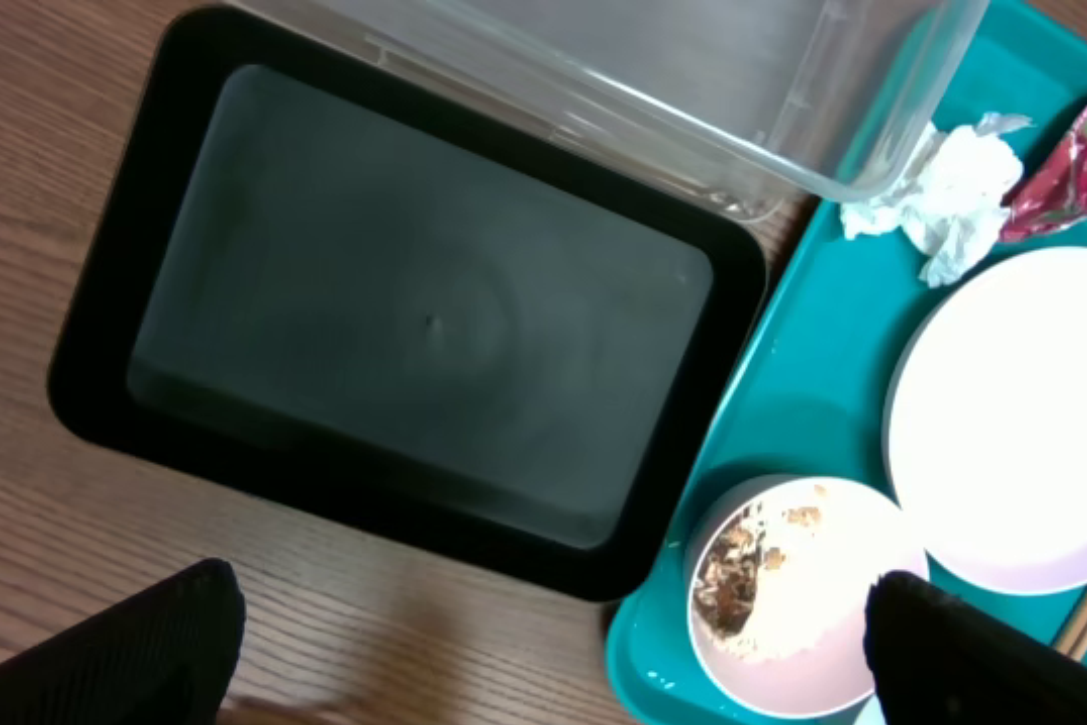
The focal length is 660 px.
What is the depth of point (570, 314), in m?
0.324
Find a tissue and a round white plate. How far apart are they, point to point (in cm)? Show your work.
Tissue: at (940, 202), depth ≈ 31.4 cm
Round white plate: at (1043, 445), depth ≈ 36.1 cm
Difference in the image plane ≈ 14.9 cm
Depth difference = 36.1 - 31.4 = 4.7 cm
Straight-line distance = √(difference in the image plane² + depth difference²) = √(14.9² + 4.7²) = 15.6 cm
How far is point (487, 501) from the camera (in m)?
0.332
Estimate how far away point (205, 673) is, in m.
0.086
